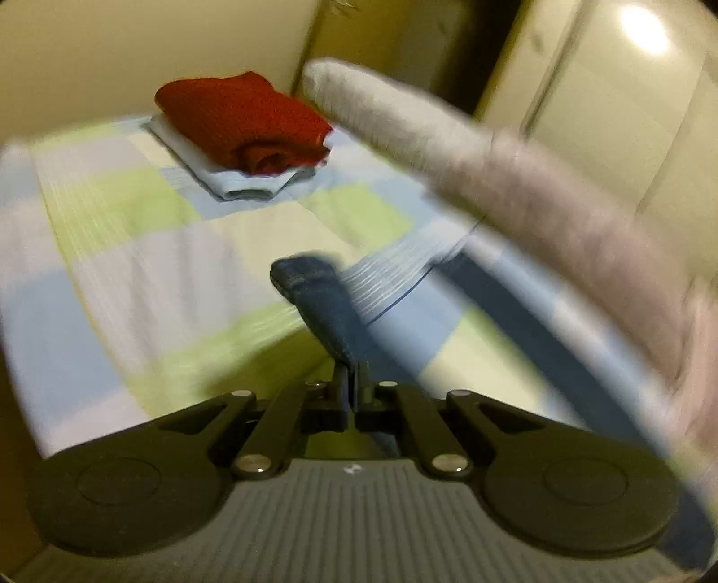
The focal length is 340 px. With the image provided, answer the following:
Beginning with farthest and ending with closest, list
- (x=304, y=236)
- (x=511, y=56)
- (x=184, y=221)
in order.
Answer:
(x=511, y=56)
(x=304, y=236)
(x=184, y=221)

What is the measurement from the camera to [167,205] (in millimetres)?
296

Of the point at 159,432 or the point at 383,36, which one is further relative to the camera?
the point at 383,36

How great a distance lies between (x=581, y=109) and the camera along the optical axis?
1386 millimetres

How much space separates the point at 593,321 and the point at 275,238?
0.478m

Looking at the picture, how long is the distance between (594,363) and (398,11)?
210.9 centimetres

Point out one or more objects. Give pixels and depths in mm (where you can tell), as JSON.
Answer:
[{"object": "checked sheet", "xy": [148, 250], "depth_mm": 250}, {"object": "long mauve-grey bolster pillow", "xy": [448, 148]}, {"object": "bright light glare", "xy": [646, 22]}, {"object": "plain yellowish wall", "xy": [112, 49], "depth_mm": 831}]

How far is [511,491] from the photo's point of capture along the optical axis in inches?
1.93

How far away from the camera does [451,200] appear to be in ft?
1.743

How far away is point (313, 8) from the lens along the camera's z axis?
1.328 m

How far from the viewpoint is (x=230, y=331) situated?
0.754ft

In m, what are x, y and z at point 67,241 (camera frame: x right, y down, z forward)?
(-0.262, -0.044, 0.223)

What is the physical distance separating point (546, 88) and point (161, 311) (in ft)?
6.900

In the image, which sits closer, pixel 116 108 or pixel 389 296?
pixel 389 296

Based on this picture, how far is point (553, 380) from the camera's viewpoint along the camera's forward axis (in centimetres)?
31.5

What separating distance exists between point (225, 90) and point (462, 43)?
117.82 inches

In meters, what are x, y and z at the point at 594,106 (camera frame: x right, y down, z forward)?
(1.382, -1.039, 1.332)

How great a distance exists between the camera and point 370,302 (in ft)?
1.001
